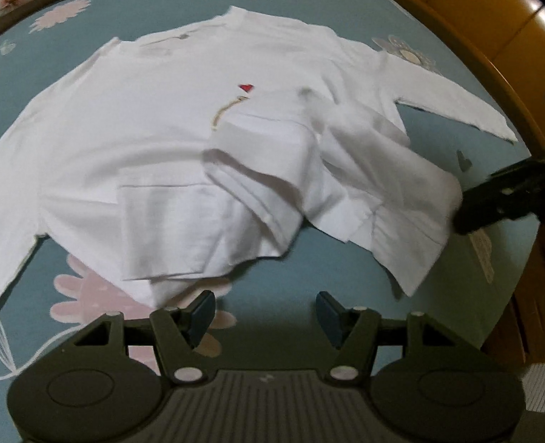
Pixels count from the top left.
Q1. Estimate how far from the lens the spot at pixel (93, 331) is. Answer in centimetres. Number only.
A1. 7.5

Q2. Answer this for the image: the spot at pixel (407, 53) closer to the camera than the spot at pixel (84, 337)? Reply YES or NO.
A2. NO

Q3. What's the distance between the spot at pixel (84, 337) and the spot at pixel (405, 109) in centimetres? Number only.
A3. 39.4

Q4. Determine whether the spot at pixel (405, 109) or the spot at pixel (410, 348) is closer to the camera.
A4. spot at pixel (410, 348)

Q5. How far from the camera would you say the spot at pixel (312, 398) is in centimetres? Number only.
A5. 5.2

Q6. What's the distance to the spot at pixel (315, 385) from the camera position in centimetres? Number only.
A6. 5.7

